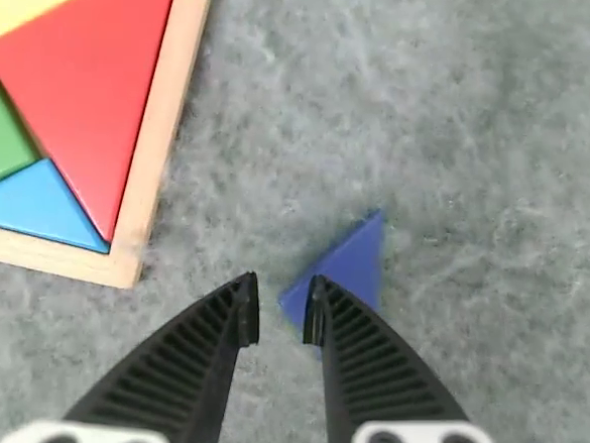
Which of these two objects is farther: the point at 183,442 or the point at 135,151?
the point at 135,151

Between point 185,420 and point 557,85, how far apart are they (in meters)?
0.17

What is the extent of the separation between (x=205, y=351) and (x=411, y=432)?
0.05 meters

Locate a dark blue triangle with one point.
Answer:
(344, 265)

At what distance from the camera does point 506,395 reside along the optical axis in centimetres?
18.0

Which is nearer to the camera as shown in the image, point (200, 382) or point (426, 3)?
point (200, 382)

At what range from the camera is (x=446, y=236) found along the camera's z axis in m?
0.17

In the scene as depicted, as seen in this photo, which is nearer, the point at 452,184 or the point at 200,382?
the point at 200,382

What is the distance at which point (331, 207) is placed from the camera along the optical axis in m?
0.16

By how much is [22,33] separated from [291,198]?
98 millimetres

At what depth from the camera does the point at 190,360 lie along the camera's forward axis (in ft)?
0.31

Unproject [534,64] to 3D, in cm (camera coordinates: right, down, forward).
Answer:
(8.9, -5.9, 16.9)

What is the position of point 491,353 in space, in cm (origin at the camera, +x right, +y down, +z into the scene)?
(7.6, 5.1, 17.7)

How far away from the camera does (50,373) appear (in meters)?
0.16

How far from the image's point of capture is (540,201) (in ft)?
0.56

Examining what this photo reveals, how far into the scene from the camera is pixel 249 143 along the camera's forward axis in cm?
15.8

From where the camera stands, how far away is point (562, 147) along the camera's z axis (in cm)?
17.2
